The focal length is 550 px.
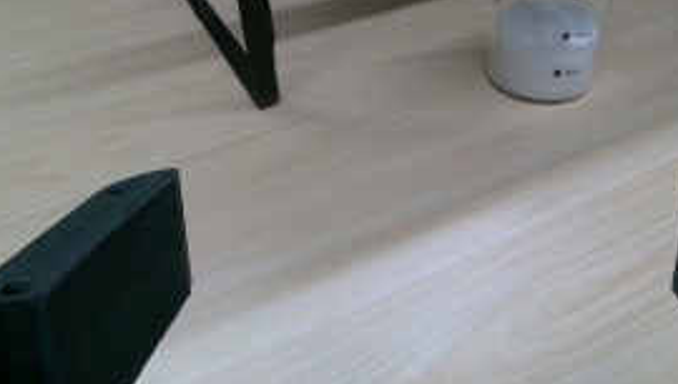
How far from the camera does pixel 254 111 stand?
346mm

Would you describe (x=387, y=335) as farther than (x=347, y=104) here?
No

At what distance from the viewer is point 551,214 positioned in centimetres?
27.0

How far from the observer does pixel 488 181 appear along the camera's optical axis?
0.287 m

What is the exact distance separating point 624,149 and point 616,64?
93 mm

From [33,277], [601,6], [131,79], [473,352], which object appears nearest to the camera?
[33,277]

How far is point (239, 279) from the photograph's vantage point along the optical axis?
0.258 m

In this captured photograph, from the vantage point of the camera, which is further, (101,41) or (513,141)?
(101,41)

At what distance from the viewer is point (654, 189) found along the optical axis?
27.5 cm

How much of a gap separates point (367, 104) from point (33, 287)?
11.42 inches

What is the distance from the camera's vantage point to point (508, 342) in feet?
0.749

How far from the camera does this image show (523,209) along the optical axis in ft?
0.898

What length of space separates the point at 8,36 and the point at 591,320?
45.8 centimetres

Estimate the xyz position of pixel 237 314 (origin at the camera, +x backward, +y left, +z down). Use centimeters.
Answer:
(-24.6, 4.4, 5.3)

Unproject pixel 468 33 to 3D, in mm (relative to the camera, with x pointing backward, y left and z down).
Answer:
(-400, -98, -120)

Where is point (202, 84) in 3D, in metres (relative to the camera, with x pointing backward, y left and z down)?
(-0.375, 0.093, -0.074)

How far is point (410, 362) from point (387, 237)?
63mm

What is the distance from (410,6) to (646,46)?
18.2 centimetres

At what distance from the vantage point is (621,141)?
30.1 cm

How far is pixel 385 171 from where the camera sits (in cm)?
29.8

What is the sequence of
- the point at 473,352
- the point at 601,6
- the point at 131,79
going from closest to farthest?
the point at 473,352 → the point at 601,6 → the point at 131,79

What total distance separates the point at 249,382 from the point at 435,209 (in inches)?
4.69

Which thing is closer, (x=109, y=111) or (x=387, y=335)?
(x=387, y=335)
